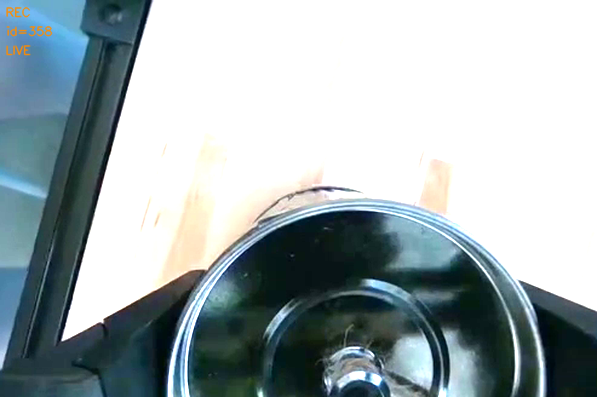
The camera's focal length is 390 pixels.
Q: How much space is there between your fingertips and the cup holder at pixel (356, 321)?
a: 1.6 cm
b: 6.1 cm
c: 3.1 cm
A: c
